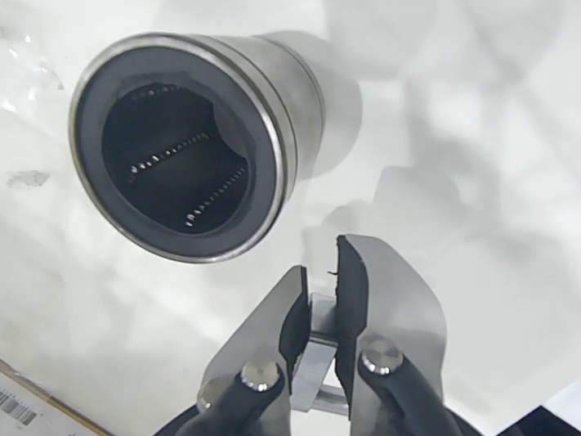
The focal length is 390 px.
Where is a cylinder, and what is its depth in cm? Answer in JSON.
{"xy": [192, 136], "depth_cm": 13.2}
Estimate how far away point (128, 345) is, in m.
0.218
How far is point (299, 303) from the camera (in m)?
0.111
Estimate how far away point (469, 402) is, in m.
0.202
